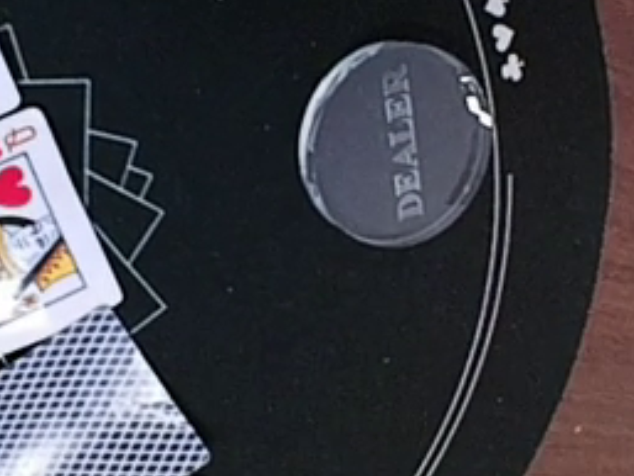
(1) Please report the distance between the lens and the grey dealer disc at [393, 141]. (Unit: mm) Tell me briefly.
Solution: The camera is 245 millimetres from the grey dealer disc at [393, 141].
(2) what is distance of the point at [593, 188] to the camera
(Unit: mm) Tell me briefly.
Solution: 294 millimetres or so.
(3) For this image, is the point at [504, 171] less than 600 millimetres away from the camera? Reply YES or NO.
Solution: YES.
(4) Distance of the point at [615, 223] from the lens, in mm? Tell me briefly.
Solution: Somewhere near 307 millimetres.
(5) The point at [605, 410] is it farther from camera than the point at [462, 279]? Reply YES or NO.
Solution: YES.
